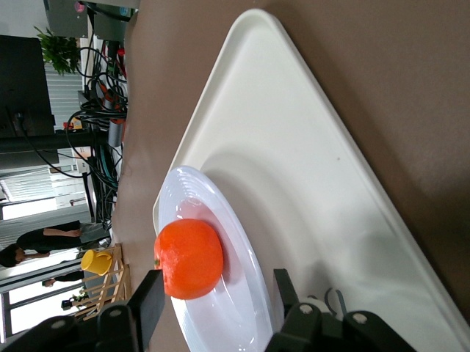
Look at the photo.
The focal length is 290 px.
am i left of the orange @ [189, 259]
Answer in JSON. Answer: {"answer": false}
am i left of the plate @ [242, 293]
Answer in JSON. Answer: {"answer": true}
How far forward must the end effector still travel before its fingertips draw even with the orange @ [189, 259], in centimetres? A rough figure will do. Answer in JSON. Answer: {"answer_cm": 7}
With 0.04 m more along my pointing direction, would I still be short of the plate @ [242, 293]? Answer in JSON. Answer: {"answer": true}
